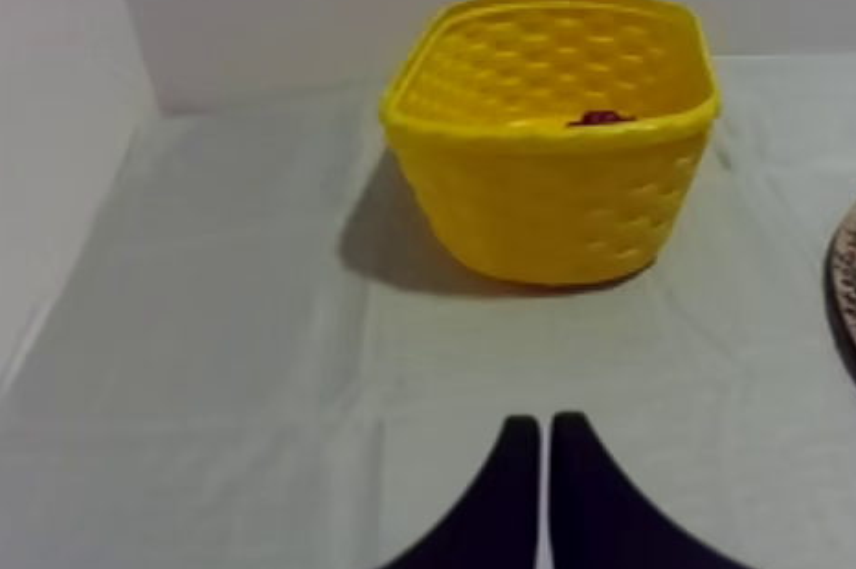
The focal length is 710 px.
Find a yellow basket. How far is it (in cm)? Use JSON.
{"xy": [548, 195], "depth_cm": 37.1}
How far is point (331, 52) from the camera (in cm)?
65.1
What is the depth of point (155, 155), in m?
0.61
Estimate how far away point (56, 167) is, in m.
0.48
